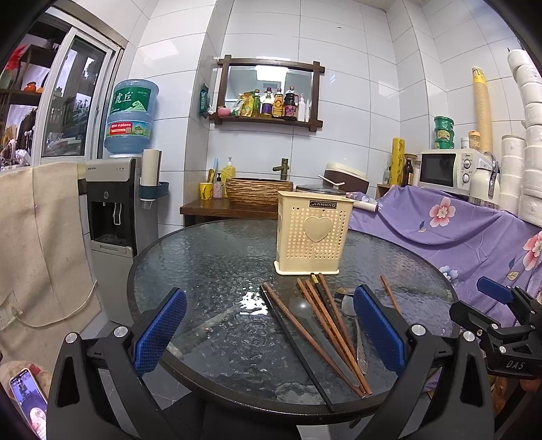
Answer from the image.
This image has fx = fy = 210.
- the cream perforated utensil holder located at (312, 234) further from lens than the basin located at (259, 191)
Write 1 for yes and 0 for no.
- 0
- Is the point at (420, 163) nearer to the point the photo was taken from than the black chopstick located at (298, 352)? Write 1 for yes and 0 for no.
- 0
- Which of these is closer to the viewer: the point at (406, 108) or the point at (206, 297)? Answer in a sentence.
- The nearer one is the point at (206, 297).
- How distant is the basin located at (259, 191) from the cream perforated utensil holder located at (312, 234)? No need to be exact. Answer in a sentence.
- That's roughly 68 centimeters.
- the point at (191, 337) vs the point at (198, 293), which is further away
Tell me briefly.
- Farther: the point at (198, 293)
- Along the viewing direction, how far away is the point at (161, 178)? No need to be exact. Answer in a sentence.
- I'd say 101 centimeters.
- Between the point at (191, 337) and the black chopstick located at (298, 352), what's the distance? No need to be exact. Tell me briefly.
- 13 centimeters
- distance camera the point at (268, 157)
No need to be exact. Answer in a sentence.
- I'd estimate 139 centimeters.
